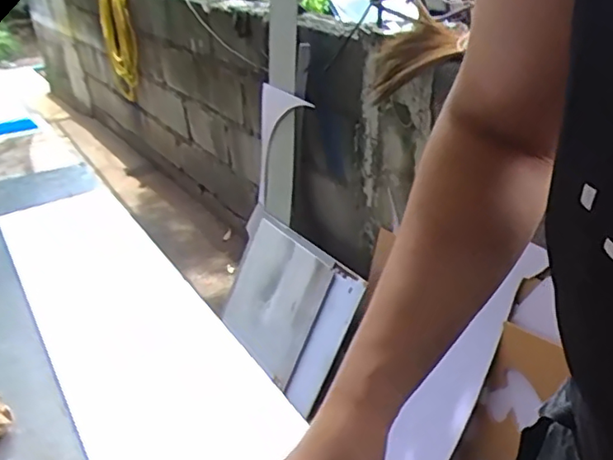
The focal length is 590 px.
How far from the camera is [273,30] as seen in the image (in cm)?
206.9

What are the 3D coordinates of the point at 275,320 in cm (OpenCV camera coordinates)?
(-9.3, 28.6, 184.0)

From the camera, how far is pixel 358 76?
161.8 cm

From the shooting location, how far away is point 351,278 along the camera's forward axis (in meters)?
1.648

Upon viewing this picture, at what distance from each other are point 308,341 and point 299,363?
0.073 meters

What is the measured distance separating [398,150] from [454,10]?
365mm

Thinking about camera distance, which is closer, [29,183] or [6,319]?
[6,319]

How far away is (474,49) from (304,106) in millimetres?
1473

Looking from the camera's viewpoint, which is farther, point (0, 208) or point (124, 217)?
point (0, 208)

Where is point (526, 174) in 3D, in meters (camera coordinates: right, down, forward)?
(0.155, -0.039, 0.405)

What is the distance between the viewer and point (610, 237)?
26.8 cm

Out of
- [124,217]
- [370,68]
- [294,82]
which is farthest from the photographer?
[294,82]

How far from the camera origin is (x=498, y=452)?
1.331m

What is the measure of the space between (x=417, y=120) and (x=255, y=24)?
97.5 cm

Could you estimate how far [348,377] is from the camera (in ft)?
1.159

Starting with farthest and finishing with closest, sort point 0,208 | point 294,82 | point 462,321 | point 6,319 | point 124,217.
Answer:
point 294,82 > point 0,208 > point 124,217 > point 6,319 > point 462,321

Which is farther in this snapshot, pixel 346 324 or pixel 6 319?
pixel 346 324

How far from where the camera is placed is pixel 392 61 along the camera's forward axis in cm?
137.1

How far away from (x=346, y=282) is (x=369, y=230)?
190mm

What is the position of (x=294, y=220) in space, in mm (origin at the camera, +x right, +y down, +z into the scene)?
(-36, -33, 2006)

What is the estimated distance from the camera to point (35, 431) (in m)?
0.702

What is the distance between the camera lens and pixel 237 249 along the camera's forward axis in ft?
8.762

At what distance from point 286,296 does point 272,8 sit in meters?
1.002
